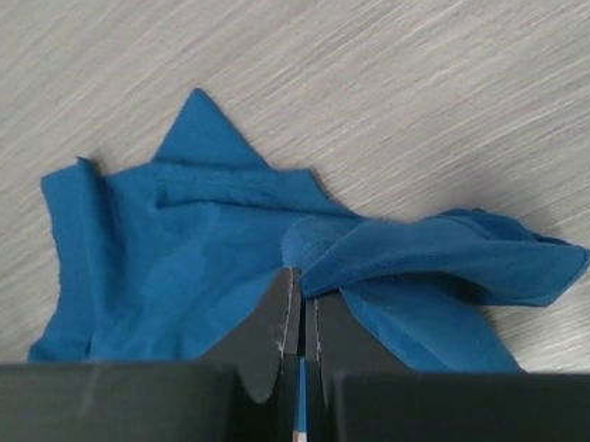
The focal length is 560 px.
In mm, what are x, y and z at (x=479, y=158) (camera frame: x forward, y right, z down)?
(355, 120, -40)

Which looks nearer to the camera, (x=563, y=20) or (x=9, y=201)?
(x=563, y=20)

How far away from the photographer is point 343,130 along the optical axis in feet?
1.303

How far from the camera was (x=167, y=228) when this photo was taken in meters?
0.462

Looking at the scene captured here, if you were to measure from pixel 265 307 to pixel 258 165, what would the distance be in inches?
12.64

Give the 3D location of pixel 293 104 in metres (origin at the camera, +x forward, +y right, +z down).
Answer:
(0.414, -0.001, -0.087)

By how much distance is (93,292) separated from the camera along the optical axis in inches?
19.94

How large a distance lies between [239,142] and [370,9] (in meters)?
0.138

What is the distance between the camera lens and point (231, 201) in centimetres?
43.4

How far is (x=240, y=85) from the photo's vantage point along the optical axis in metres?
0.434

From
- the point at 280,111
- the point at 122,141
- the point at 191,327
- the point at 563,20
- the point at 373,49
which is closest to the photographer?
the point at 563,20

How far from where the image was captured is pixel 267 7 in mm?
420

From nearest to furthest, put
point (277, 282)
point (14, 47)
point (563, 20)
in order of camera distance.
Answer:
point (277, 282), point (563, 20), point (14, 47)

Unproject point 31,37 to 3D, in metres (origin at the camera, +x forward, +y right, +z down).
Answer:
(0.543, -0.255, -0.178)

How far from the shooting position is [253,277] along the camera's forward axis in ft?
1.397

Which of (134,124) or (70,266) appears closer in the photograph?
(134,124)

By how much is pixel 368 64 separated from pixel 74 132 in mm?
290

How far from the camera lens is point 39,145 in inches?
21.42

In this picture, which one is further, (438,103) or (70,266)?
(70,266)

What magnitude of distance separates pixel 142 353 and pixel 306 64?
268 millimetres

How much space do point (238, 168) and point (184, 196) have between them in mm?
54

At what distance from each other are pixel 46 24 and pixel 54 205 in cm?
17.2

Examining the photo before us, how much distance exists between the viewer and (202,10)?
0.448 meters
